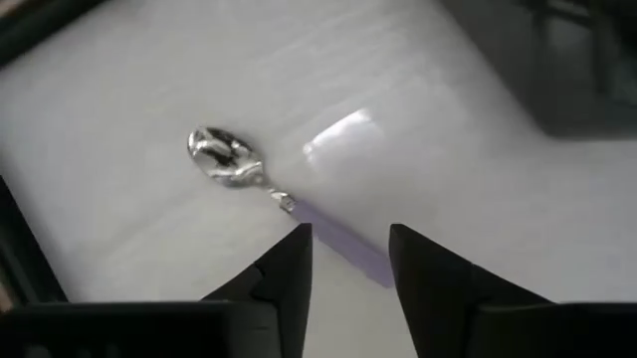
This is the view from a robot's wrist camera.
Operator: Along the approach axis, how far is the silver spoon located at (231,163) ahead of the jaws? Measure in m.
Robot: About 0.104 m, forward only.
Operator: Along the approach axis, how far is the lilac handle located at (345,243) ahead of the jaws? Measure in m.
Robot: About 0.092 m, forward only.
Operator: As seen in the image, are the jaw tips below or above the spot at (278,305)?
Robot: The jaw tips appear above the spot at (278,305) in the image.
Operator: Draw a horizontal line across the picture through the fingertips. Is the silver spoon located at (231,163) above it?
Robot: Yes.
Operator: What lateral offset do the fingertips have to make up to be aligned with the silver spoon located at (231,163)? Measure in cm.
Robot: Close to 6.9 cm left.
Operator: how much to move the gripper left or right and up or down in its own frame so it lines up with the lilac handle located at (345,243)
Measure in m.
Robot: Shift 0.006 m right and 0.056 m down.
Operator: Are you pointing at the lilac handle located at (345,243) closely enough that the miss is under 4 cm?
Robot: No
